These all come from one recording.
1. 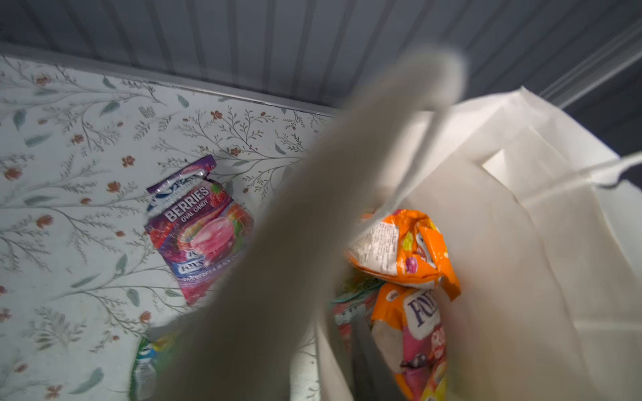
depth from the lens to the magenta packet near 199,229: 10.5 inches
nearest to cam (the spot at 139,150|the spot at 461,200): the spot at 461,200
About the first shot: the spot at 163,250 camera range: 9.8 inches
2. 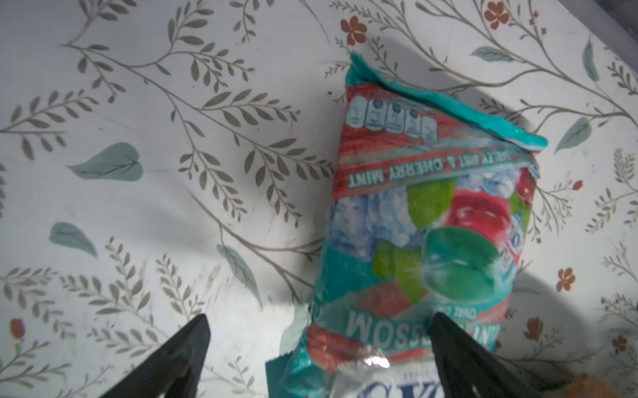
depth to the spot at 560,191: 6.0 inches
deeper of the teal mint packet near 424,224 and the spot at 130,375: the teal mint packet near 424,224
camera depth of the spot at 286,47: 4.8 inches
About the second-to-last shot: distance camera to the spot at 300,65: 16.4 inches
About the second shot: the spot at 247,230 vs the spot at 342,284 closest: the spot at 342,284
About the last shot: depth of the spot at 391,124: 3.6 inches
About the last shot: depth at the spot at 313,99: 4.9 inches
